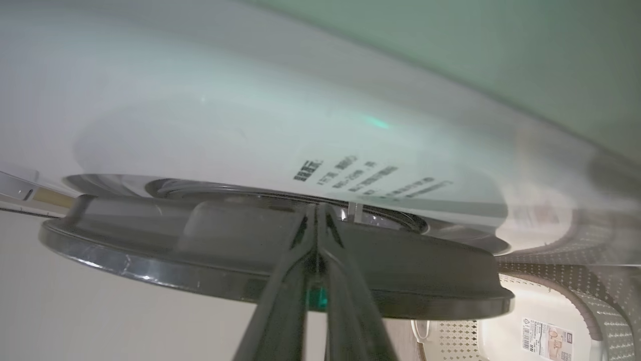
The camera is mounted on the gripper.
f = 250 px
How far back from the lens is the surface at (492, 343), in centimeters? around 46.5 cm
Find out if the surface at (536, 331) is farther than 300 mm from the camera yes
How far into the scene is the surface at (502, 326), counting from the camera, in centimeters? around 45.5 cm
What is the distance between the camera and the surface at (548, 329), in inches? around 15.4 in
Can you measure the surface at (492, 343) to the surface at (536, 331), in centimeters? around 9.1 cm
